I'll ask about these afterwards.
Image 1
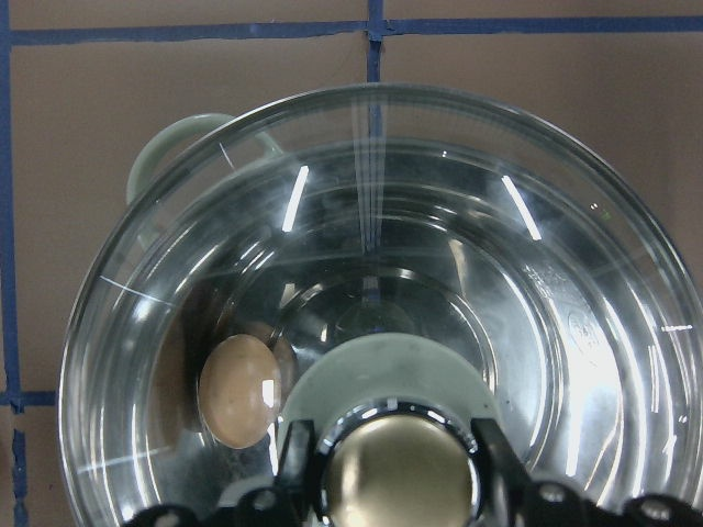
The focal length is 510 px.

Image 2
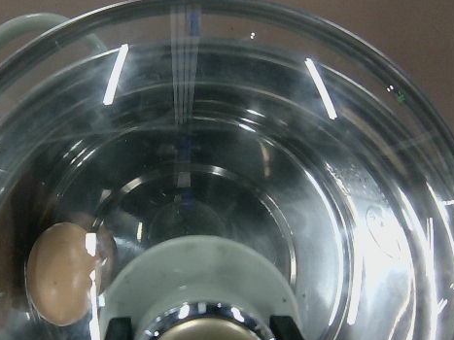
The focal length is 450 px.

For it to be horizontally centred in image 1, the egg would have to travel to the right.
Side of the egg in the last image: left.
